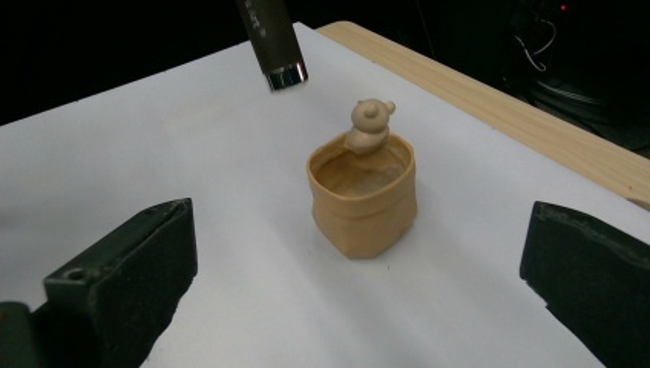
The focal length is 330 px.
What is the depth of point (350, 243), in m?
0.246
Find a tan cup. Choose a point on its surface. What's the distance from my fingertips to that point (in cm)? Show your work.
Where the fingertips would meet: at (350, 203), depth ≈ 11.2 cm
Tan cup: at (364, 210), depth ≈ 21.9 cm
Forward = object depth - fingertip depth = 21.9 - 11.2 = 10.7 cm
Right of the fingertips ≈ 1.7 cm
Down from the fingertips ≈ 1.1 cm
Straight-line distance = sqrt(forward^2 + right^2 + down^2) = sqrt(10.7^2 + 1.7^2 + 1.1^2) = 10.9 cm
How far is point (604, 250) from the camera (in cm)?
6.5
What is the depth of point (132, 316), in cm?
6.4
